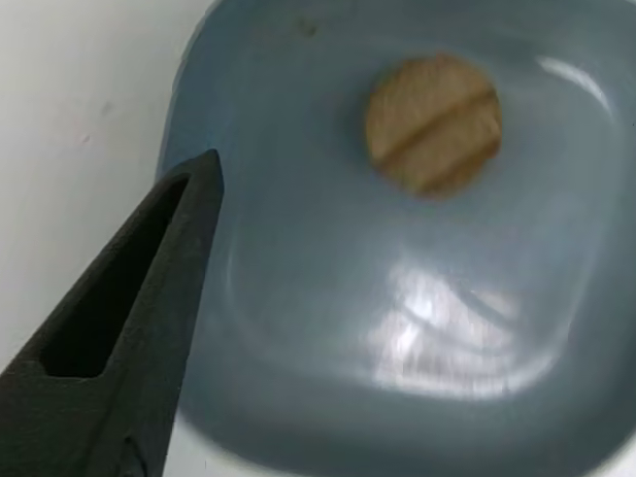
the tan wooden puck physical width: 33 millimeters
the tan wooden puck or the blue-grey dish in front: the tan wooden puck
